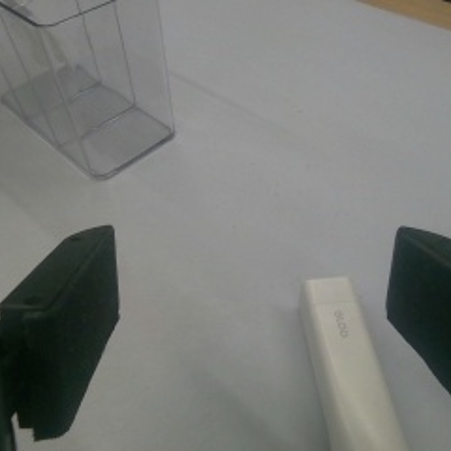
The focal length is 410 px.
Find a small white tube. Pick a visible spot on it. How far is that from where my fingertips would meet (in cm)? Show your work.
Where the fingertips would meet: at (240, 249), depth: about 11.2 cm
Small white tube: at (365, 429), depth: about 12.3 cm
Forward = object depth - fingertip depth = 12.3 - 11.2 = 1.1 cm
Right of the fingertips: about 3.9 cm
Down from the fingertips: about 5.5 cm
Straight-line distance = sqrt(forward^2 + right^2 + down^2) = sqrt(1.1^2 + 3.9^2 + 5.5^2) = 6.8 cm
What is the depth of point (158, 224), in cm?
20.7
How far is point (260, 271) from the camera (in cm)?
18.7
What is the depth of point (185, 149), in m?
0.244
